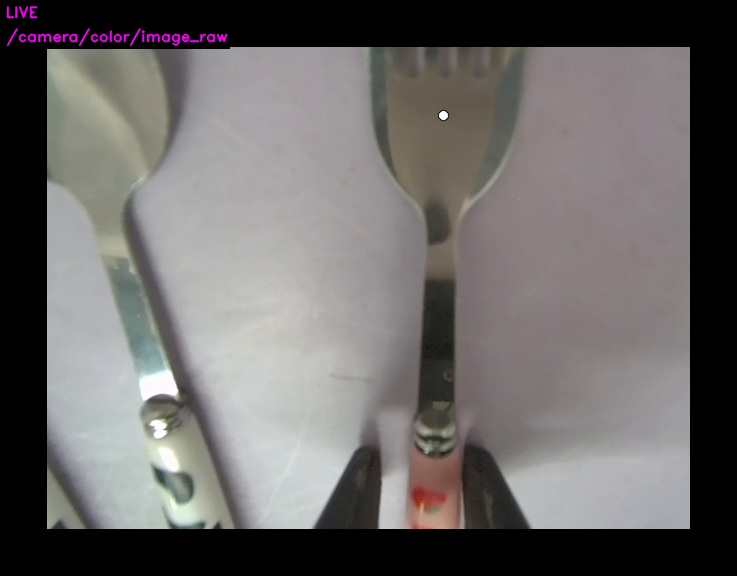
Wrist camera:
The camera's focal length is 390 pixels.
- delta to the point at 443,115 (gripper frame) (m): right by 0.003 / up by 0.076 / forward by 0.001
